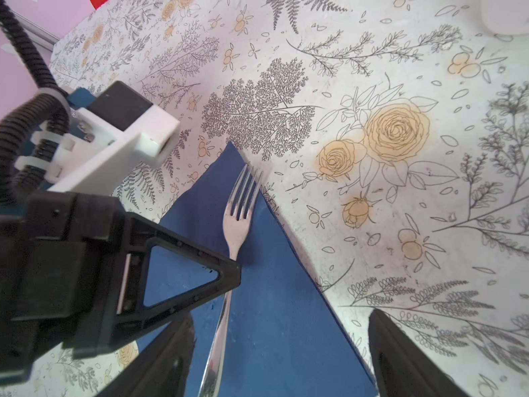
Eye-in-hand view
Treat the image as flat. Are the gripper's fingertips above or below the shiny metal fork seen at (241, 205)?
below
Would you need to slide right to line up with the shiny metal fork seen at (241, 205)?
no
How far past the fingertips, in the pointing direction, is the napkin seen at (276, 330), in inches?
around 1.7 in
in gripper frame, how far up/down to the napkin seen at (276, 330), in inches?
2.6 in down
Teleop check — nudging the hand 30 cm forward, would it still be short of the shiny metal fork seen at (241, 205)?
no
